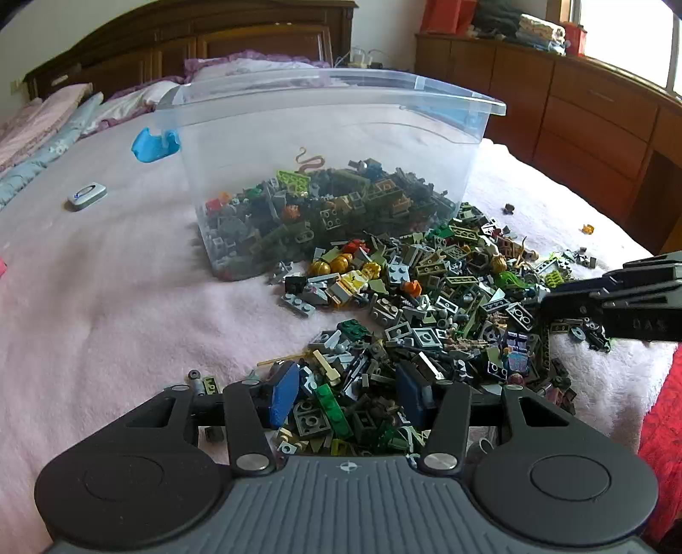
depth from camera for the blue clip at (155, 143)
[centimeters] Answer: 17.7
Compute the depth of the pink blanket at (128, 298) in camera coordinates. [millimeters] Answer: 214
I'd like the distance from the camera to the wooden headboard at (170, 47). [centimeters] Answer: 112.4
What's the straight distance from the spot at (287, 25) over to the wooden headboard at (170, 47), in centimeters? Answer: 66.4
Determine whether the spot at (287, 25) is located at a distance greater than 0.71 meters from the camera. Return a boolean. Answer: True
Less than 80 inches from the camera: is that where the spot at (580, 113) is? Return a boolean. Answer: True
